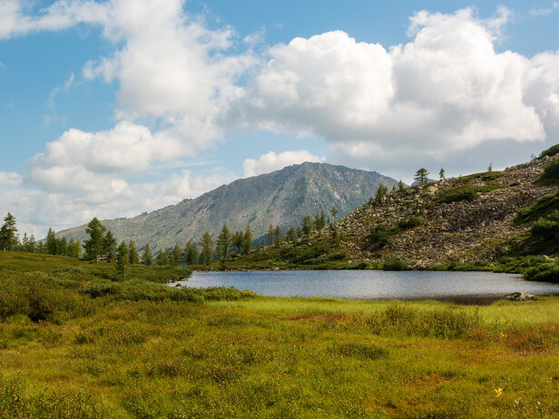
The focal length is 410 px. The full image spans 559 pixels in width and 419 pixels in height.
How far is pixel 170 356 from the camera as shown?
17.1 metres

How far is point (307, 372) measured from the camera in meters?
15.4

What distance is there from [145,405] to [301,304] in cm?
2886

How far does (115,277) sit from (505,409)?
66.0 metres

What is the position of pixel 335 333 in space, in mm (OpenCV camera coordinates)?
(2458, 6525, 23335)

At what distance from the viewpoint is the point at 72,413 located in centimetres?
966

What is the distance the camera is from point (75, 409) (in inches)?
391

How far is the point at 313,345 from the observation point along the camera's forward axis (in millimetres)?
19830

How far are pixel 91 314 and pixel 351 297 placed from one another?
3219cm

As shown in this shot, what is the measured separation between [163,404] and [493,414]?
8.41 metres

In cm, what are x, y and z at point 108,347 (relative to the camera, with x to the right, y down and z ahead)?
(-820, 655, 1837)

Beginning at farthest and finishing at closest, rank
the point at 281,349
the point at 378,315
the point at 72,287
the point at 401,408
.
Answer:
the point at 72,287 → the point at 378,315 → the point at 281,349 → the point at 401,408

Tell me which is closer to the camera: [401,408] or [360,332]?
[401,408]

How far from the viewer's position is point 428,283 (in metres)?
68.2

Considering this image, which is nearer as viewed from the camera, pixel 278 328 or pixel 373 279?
pixel 278 328

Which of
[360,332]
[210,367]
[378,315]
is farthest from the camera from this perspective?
[378,315]

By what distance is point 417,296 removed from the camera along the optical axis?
2022 inches

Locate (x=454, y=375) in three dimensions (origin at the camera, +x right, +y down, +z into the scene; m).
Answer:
(5.51, 5.63, 16.01)

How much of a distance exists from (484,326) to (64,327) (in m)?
23.4

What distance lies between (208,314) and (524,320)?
746 inches

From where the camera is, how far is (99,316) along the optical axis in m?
26.7

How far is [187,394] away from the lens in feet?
41.5
